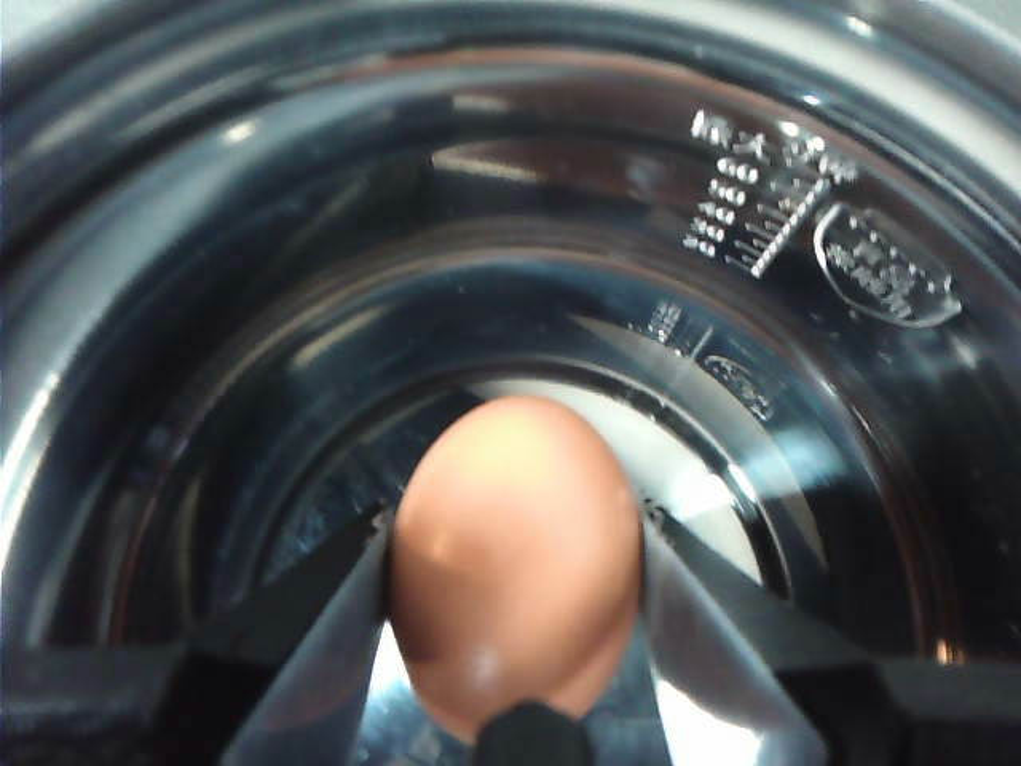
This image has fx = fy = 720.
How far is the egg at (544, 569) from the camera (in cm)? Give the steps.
Physical size ≈ 4.2 cm
Endpoints: (390, 569), (640, 569)
Size in the image = 640 - 390 = 250 px
Distance = focal length · physical size / size in the image = 720 · 4.2 / 250 = 12.1 cm
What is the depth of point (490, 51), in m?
0.109
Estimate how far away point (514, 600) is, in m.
0.108
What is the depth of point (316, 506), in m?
0.170
